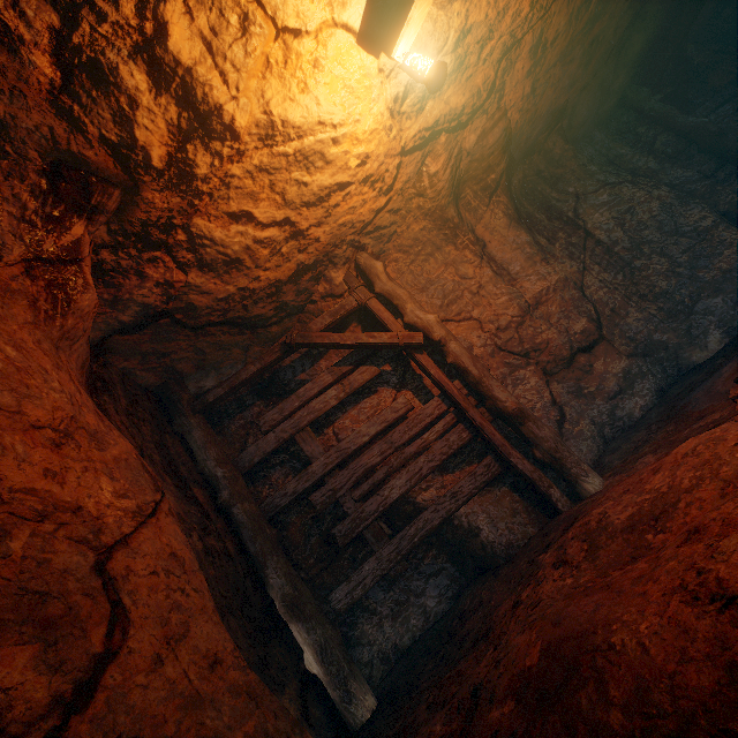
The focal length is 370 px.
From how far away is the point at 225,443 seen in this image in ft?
17.8

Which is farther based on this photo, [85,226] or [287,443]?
[287,443]

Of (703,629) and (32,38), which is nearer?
(703,629)

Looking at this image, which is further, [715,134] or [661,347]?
[715,134]

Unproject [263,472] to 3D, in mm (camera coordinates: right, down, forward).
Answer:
(-1486, 1453, 5195)

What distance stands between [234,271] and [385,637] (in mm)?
4841

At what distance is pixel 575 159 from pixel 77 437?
857cm

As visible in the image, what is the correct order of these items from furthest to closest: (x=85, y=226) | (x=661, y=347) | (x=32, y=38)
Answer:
(x=661, y=347) → (x=85, y=226) → (x=32, y=38)

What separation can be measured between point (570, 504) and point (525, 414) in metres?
1.12

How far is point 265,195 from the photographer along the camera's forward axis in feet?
13.1

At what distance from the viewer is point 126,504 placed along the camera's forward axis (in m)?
2.52

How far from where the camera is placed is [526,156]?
22.5 feet

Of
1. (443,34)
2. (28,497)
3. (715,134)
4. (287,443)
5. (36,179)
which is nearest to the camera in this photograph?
(28,497)

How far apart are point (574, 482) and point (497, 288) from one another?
10.1 feet

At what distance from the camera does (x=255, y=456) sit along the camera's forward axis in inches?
193

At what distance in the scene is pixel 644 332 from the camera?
20.4ft

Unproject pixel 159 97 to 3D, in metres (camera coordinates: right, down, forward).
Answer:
(-1.57, -2.04, 2.77)

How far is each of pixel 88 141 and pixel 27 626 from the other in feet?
10.1

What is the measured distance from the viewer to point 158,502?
2.82m

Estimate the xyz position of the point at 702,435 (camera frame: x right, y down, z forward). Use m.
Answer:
(2.58, 0.51, 2.85)

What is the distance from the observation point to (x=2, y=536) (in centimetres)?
167

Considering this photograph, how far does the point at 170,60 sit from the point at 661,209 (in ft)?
25.8

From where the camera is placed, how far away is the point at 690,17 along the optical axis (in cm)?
621
